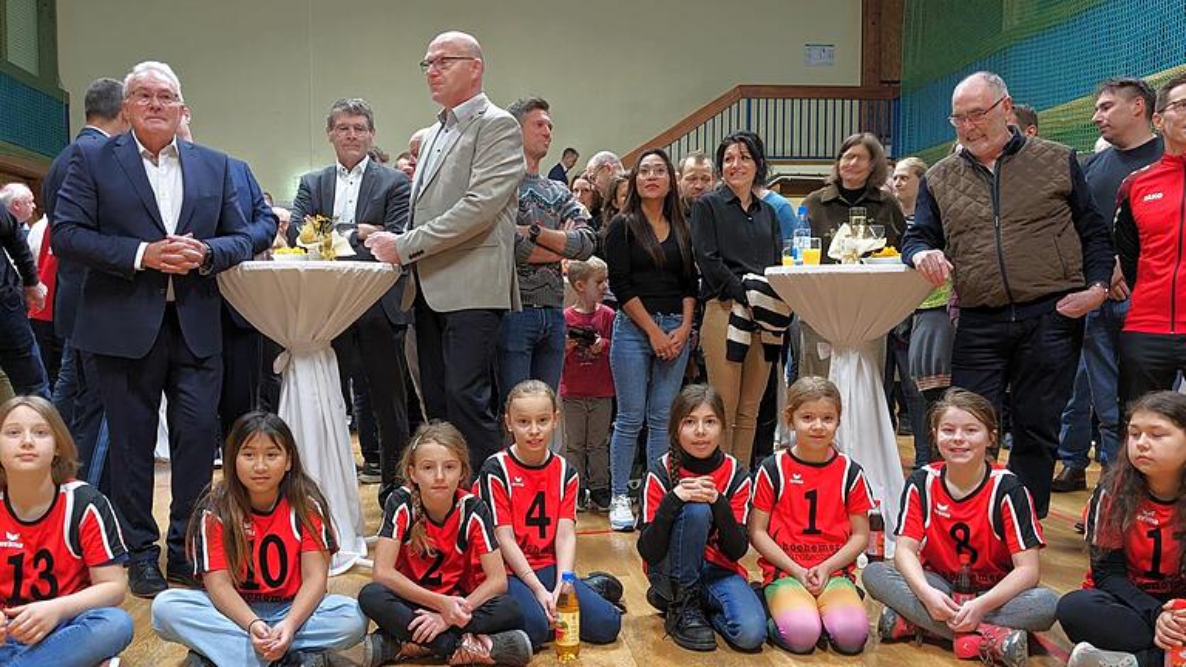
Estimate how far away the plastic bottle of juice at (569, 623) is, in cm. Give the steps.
Endpoints: (567, 571), (567, 665)
True size ≈ 23.7 cm
Apparent size = 665 - 571 = 94 px
Focal length ≈ 1020 px
Depth = focal length * true size / apparent size = 1020 * 23.7 / 94 = 257.2 cm
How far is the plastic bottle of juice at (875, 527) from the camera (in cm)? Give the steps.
Endpoints: (875, 500), (875, 560)
True size ≈ 19.2 cm
Apparent size = 560 - 500 = 60 px
Depth = focal length * true size / apparent size = 1020 * 19.2 / 60 = 326.4 cm
